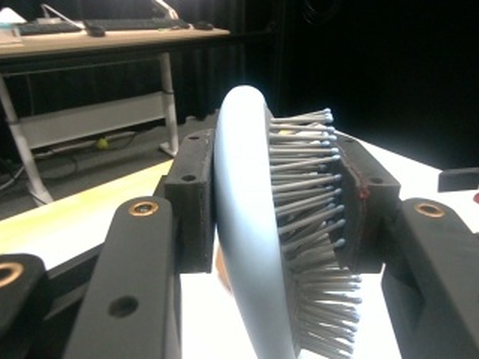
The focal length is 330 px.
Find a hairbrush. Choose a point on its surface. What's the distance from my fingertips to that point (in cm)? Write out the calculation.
Where the fingertips would meet: at (266, 165), depth: about 10.8 cm
Hairbrush: at (256, 225), depth: about 8.5 cm
Ahead = object depth - fingertip depth = 8.5 - 10.8 = -2.3 cm
Right of the fingertips: about -0.3 cm
Down from the fingertips: about 1.6 cm
Total distance = sqrt(ahead^2 + right^2 + down^2) = sqrt((-2.3)^2 + (-0.3)^2 + 1.6^2) = 2.8 cm
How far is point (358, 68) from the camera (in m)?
1.360
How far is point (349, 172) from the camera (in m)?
0.092
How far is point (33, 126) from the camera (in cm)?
147.5
